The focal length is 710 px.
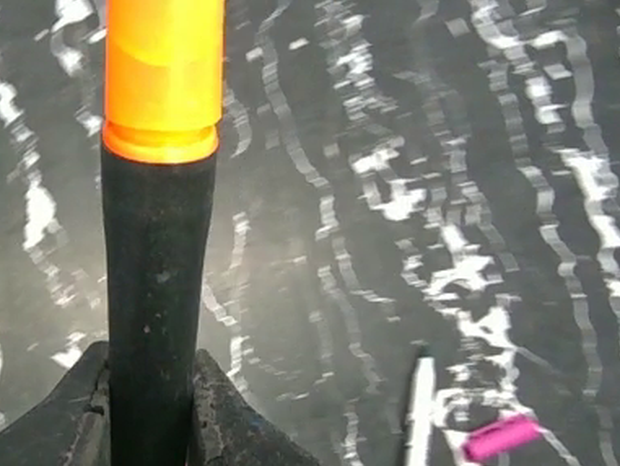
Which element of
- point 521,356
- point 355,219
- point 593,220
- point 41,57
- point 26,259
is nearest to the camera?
point 26,259

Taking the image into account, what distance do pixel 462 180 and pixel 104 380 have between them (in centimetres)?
32.9

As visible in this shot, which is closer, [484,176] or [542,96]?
[484,176]

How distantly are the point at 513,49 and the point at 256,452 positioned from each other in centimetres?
40.6

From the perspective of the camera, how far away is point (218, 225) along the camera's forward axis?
1.156 feet

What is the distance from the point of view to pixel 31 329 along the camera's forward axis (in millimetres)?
304

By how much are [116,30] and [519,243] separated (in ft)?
1.206

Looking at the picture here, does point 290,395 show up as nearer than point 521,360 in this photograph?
Yes

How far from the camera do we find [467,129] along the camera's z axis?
0.427m

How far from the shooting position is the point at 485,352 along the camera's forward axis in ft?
1.316

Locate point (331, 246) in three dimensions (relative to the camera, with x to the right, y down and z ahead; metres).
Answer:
(0.009, 0.007, 0.376)

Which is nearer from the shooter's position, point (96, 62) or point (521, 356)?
point (96, 62)

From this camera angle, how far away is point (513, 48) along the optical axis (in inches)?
17.79

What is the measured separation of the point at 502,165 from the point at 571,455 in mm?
163

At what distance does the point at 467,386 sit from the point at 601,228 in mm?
131

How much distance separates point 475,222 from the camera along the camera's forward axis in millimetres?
416

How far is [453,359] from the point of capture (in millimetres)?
392

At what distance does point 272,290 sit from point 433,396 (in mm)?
103

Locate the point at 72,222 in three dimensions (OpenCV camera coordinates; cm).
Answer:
(-11.2, -0.6, 32.2)

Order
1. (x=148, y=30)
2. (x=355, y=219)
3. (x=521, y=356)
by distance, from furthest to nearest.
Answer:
(x=521, y=356), (x=355, y=219), (x=148, y=30)

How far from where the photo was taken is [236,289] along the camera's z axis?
0.349 m

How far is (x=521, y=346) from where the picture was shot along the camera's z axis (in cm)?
41.1

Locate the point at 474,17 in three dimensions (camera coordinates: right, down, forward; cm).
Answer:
(9.2, -12.5, 44.5)
